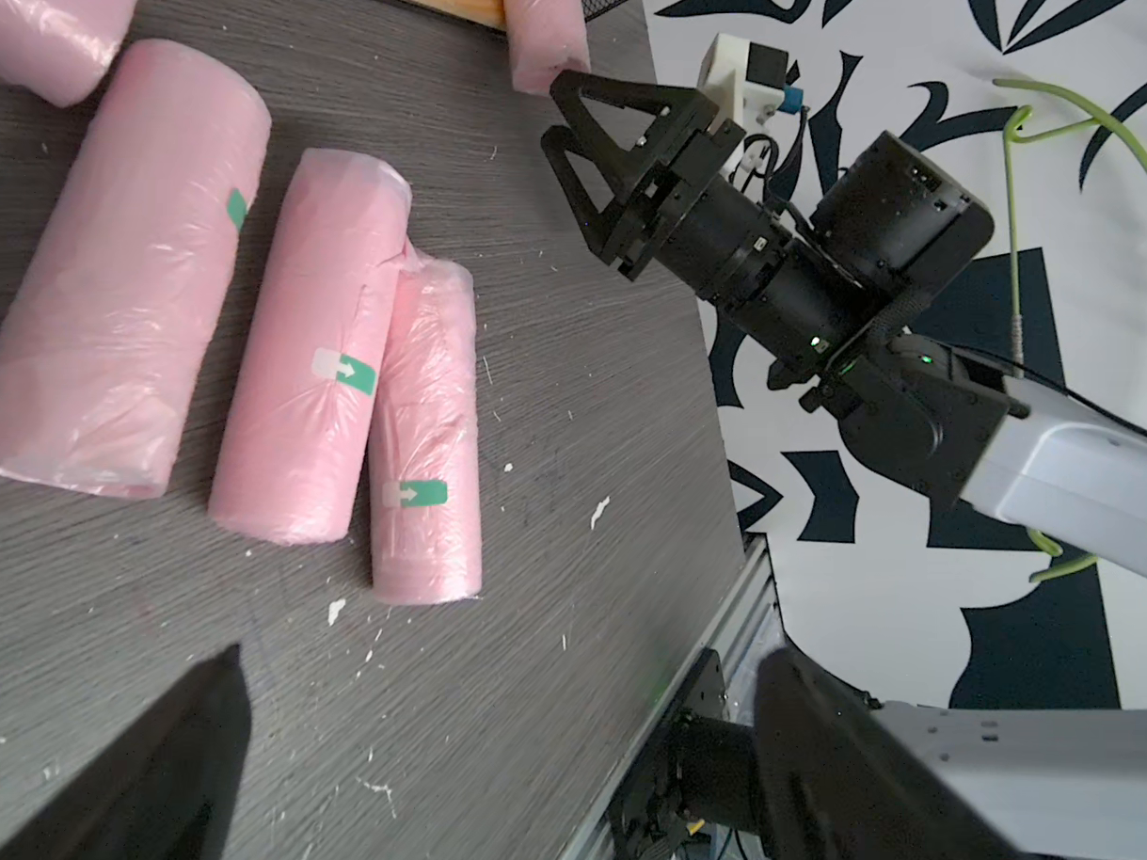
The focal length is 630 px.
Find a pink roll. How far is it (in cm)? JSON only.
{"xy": [74, 406], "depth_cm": 16.4}
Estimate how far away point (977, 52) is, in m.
0.580
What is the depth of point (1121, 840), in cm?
31.5
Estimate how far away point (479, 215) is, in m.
0.395
